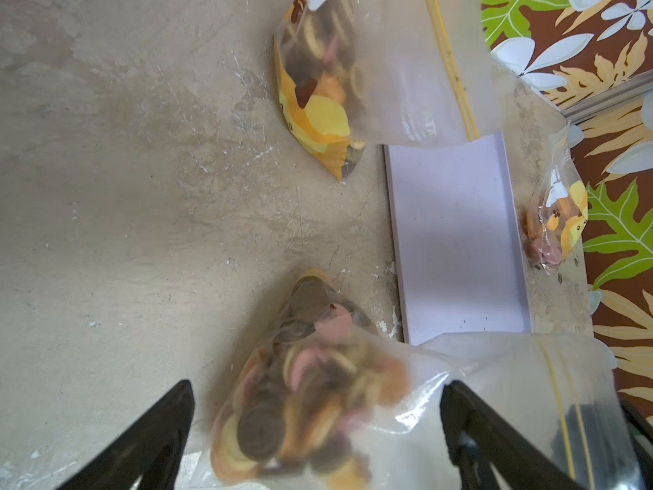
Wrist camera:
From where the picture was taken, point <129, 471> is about 62 mm away.
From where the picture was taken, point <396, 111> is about 174 mm away.
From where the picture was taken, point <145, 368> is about 185 mm away.
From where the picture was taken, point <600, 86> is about 642 mm away.
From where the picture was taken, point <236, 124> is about 239 mm away.
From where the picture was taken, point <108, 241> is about 182 mm away.
